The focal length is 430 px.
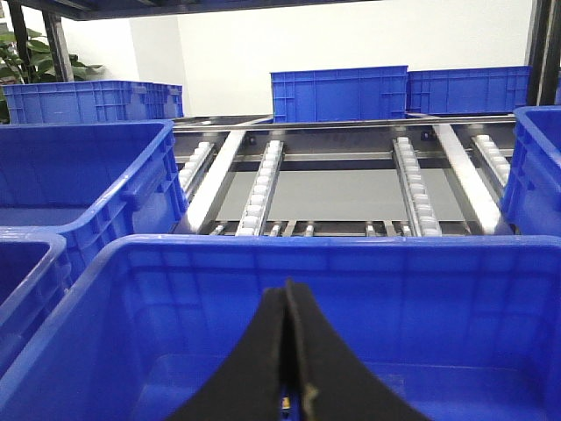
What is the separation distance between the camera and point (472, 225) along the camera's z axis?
706 millimetres

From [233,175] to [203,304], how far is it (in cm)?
51.2

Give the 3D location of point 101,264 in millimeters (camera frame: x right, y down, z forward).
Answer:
(-161, 58, 397)

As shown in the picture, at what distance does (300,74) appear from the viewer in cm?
139.8

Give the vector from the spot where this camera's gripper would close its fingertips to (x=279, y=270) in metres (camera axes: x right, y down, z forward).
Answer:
(-0.002, 0.036, 0.301)

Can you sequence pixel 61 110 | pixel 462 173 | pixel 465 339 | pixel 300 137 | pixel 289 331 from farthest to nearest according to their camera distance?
pixel 61 110 > pixel 300 137 > pixel 462 173 > pixel 465 339 > pixel 289 331

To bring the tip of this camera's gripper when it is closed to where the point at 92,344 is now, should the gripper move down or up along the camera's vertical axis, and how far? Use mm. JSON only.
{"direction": "down", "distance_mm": 92}

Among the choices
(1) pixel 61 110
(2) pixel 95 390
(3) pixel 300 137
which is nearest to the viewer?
(2) pixel 95 390

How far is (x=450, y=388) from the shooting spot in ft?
1.442

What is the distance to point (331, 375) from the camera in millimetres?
73

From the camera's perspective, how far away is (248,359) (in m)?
0.079

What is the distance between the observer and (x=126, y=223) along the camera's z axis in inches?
21.92

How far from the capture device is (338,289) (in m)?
0.422

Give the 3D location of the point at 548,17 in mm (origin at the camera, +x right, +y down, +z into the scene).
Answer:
(1010, -684, 1621)

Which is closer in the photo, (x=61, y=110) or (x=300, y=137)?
(x=300, y=137)

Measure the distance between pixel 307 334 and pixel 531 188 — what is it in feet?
2.004

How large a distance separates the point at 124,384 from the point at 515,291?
0.384m

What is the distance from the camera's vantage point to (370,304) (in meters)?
0.428

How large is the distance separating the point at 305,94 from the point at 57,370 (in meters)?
1.213

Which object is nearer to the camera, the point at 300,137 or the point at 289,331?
the point at 289,331

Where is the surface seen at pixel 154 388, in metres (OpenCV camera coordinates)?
(-0.131, 0.200, 0.462)

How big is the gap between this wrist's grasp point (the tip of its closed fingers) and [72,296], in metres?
0.303

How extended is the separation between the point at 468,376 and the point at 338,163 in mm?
678

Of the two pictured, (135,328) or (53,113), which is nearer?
(135,328)

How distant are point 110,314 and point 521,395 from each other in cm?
40.5

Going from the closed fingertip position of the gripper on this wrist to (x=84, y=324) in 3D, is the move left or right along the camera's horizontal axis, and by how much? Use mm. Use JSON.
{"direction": "left", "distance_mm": 164}

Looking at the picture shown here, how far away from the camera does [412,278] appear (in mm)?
406
